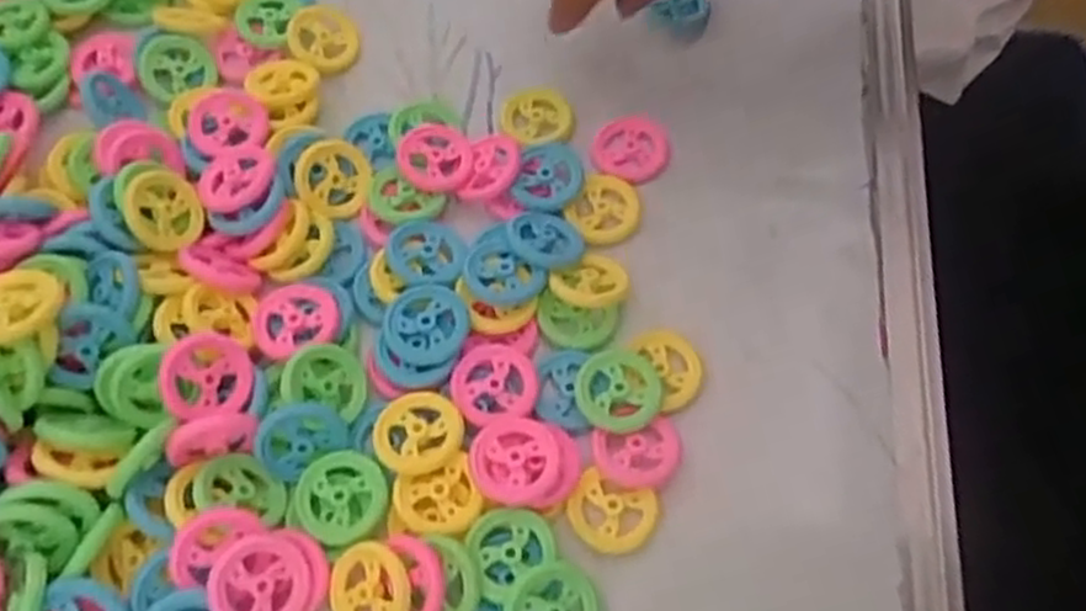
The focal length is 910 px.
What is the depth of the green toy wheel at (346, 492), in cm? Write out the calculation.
Opposite edges: (291, 498), (389, 498)
True size: about 3.2 cm
Size in pixels = 389 - 291 = 98 px
Depth = focal length * true size / size in pixels = 910 * 3.2 / 98 = 29.7 cm
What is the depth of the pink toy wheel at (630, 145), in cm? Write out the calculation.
Opposite edges: (590, 151), (670, 151)
True size: about 3.2 cm
Size in pixels = 670 - 590 = 80 px
Depth = focal length * true size / size in pixels = 910 * 3.2 / 80 = 36.4 cm
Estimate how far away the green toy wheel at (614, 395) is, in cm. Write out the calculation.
Opposite edges: (574, 390), (664, 390)
True size: about 3.1 cm
Size in pixels = 664 - 574 = 90 px
Depth = focal length * true size / size in pixels = 910 * 3.1 / 90 = 31.3 cm
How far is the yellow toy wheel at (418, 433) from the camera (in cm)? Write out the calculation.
Opposite edges: (372, 432), (465, 432)
True size: about 3.1 cm
Size in pixels = 465 - 372 = 93 px
Depth = focal length * true size / size in pixels = 910 * 3.1 / 93 = 30.3 cm
